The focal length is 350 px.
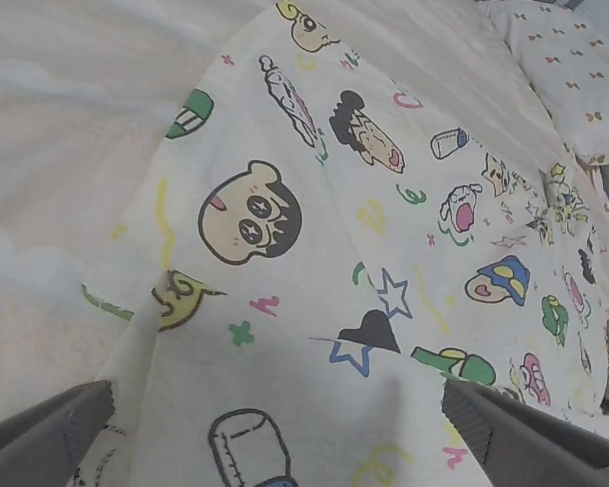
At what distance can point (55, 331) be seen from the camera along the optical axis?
0.089 meters

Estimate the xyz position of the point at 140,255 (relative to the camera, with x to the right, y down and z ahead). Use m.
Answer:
(-0.053, 0.004, 0.107)

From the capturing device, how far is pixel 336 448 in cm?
10.4

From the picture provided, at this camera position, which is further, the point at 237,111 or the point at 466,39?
the point at 466,39

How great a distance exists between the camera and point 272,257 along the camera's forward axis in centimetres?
13.1

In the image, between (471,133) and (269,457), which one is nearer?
(269,457)

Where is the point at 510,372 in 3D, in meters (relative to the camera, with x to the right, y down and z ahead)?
(0.107, 0.068, 0.166)

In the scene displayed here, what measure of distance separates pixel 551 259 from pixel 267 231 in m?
0.298

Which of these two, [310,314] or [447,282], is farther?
[447,282]

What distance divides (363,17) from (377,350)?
311 mm

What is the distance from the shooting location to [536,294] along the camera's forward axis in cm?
25.5

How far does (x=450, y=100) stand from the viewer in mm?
341

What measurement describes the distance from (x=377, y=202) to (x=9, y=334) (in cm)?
17.3

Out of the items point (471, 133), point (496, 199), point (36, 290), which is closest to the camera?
point (36, 290)

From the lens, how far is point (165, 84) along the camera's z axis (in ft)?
0.471

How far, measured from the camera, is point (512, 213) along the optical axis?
27.6cm

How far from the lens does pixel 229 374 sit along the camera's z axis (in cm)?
9.6

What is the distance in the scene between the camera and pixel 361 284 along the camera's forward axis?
0.468ft

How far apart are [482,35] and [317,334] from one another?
86.8 cm

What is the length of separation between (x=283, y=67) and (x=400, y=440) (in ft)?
0.611

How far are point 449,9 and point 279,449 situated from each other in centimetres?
83.5

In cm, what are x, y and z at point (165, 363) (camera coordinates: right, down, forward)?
(-3.6, 3.2, 8.7)

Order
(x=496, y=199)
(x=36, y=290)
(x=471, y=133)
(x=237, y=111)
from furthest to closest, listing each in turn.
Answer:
(x=471, y=133), (x=496, y=199), (x=237, y=111), (x=36, y=290)
